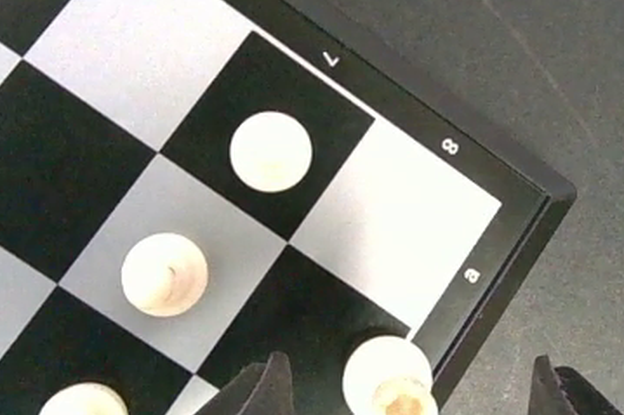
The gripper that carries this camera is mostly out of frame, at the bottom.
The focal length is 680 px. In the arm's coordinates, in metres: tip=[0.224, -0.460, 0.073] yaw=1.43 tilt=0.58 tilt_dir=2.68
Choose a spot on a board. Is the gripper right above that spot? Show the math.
Board: pixel (68, 39)
Where the gripper would land: (384, 364)
Error right in the picture: about -0.061 m
Error up in the picture: about 0.061 m
Picture right, in the arm's axes = (cos(yaw), sin(yaw)) = (cos(1.43), sin(1.43)) = (0.140, 0.990)
Picture up, in the arm's axes = (-sin(yaw), cos(yaw)) = (-0.990, 0.140)
Move = error right * picture right + error up * picture up = -0.061 * (0.140, 0.990) + 0.061 * (-0.990, 0.140) = (-0.069, -0.052) m
Goal = tip + move = (0.224, -0.460) + (-0.069, -0.052) = (0.155, -0.512) m
Distance to move = sqrt((-0.069)^2 + (-0.052)^2) = 0.086 m
Lined up (within 0.02 m)? 0.086 >= 0.02, so no
